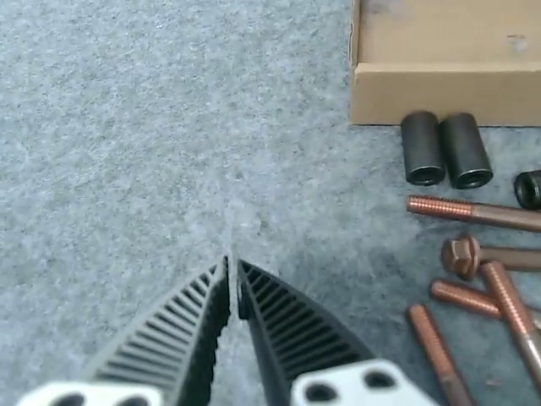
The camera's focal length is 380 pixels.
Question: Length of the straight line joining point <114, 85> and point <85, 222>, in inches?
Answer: 3.7in

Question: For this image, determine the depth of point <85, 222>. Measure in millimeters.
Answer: 203mm

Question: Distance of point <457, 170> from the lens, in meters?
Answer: 0.169m

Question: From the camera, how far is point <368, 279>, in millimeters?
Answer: 165mm

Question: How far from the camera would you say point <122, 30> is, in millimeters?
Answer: 263mm

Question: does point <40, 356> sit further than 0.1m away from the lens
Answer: yes

